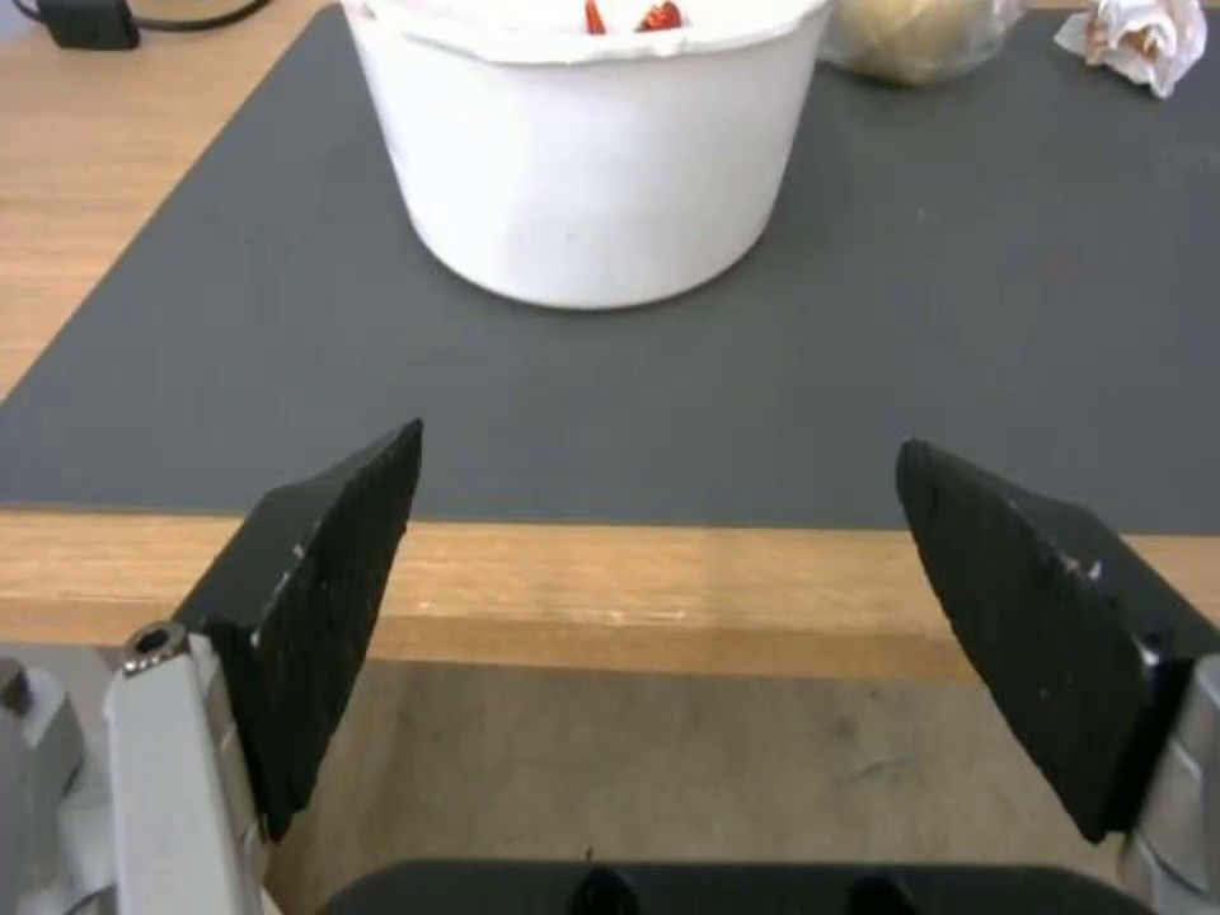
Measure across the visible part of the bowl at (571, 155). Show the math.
Actual size: about 16.2 cm
Endpoints: (389, 155), (789, 155)
Size in pixels = 789 - 389 = 400 px
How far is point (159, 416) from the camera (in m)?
0.217
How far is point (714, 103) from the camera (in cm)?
20.0
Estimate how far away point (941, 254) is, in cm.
29.0
